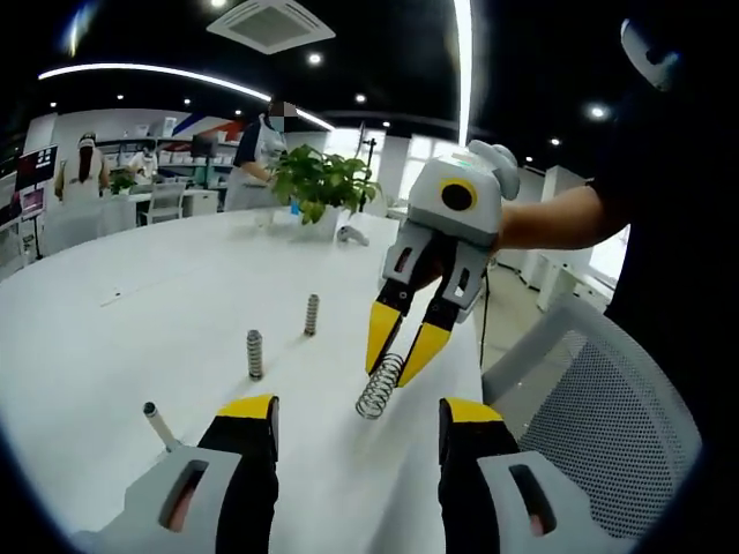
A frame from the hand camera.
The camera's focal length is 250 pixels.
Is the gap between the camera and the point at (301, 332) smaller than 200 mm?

No

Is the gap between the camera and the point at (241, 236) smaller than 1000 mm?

Yes

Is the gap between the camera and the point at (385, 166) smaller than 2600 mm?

No

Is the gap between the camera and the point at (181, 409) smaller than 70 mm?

No

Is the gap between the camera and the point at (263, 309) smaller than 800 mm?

Yes

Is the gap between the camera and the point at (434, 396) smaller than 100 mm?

No

